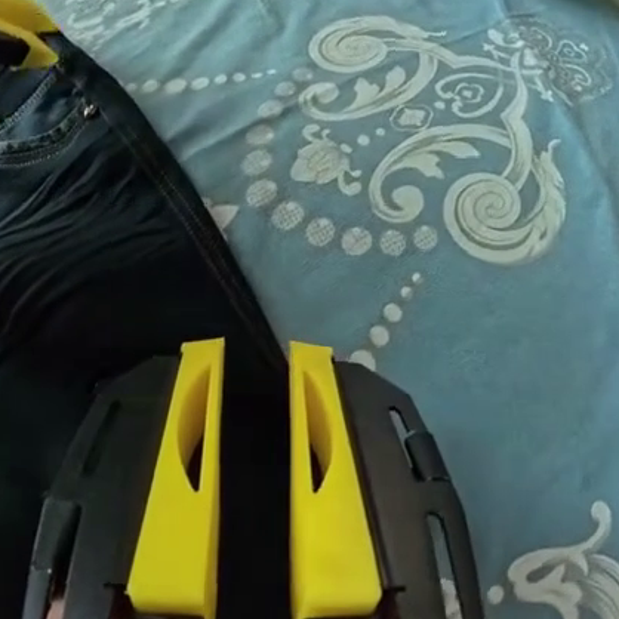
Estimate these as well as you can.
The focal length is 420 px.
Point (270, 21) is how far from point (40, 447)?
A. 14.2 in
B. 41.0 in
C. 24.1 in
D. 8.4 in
A
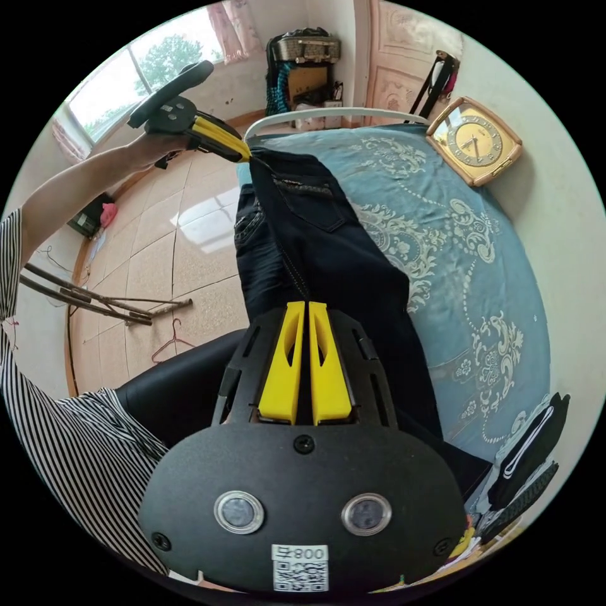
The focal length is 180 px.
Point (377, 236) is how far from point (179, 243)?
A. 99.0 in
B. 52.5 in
B
